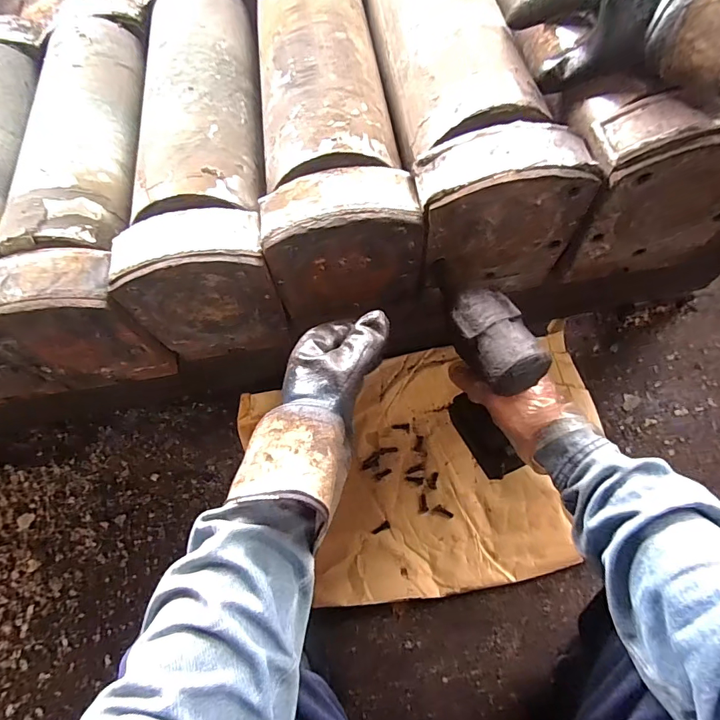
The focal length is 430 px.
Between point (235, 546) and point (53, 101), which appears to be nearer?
point (235, 546)

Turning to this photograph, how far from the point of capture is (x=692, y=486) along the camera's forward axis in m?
0.351

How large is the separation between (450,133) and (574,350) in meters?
0.581

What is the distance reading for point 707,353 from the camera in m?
0.851

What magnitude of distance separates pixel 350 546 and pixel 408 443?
215mm

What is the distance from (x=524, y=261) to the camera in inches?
19.78

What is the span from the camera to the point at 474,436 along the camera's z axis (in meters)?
0.559

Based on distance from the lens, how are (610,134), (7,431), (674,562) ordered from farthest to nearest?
(7,431) > (610,134) > (674,562)

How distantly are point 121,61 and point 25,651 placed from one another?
3.207ft

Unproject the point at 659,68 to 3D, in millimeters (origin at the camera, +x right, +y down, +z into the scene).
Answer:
(260, -252, 401)

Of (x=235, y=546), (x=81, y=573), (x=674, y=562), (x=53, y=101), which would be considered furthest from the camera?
(x=81, y=573)

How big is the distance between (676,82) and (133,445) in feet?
3.213

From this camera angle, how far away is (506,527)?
723 millimetres

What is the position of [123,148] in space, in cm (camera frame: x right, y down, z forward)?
(-30.1, -26.7, 55.2)

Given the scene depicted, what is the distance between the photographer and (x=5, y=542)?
31.46 inches

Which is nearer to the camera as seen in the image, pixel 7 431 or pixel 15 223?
pixel 15 223

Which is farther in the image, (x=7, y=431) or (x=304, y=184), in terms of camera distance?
(x=7, y=431)

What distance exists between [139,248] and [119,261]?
0.027 m

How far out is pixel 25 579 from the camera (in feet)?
2.497

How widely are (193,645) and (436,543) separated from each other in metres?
0.563

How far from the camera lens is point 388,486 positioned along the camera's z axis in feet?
2.551

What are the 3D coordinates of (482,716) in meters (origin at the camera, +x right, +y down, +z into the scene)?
(0.186, 0.545, 0.633)

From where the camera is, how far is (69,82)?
0.568 meters
